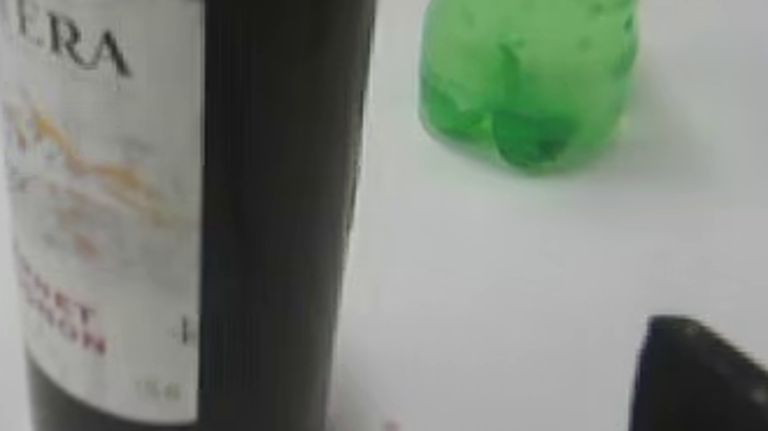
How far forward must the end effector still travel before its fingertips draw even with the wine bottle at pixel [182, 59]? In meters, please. about 0.041 meters
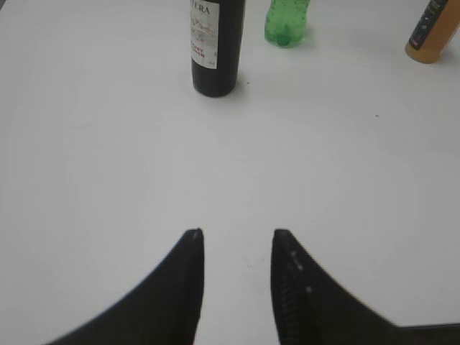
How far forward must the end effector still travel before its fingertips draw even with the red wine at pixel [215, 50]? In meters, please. about 0.320 meters
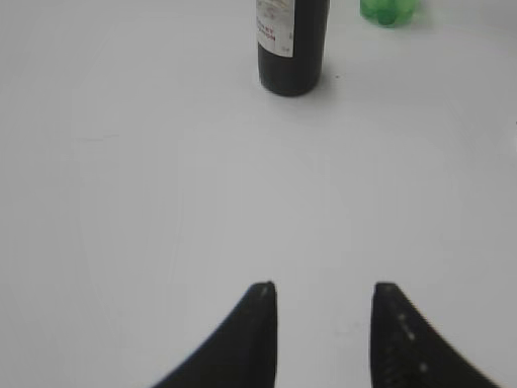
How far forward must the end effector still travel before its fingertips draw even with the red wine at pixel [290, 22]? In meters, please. about 0.315 meters
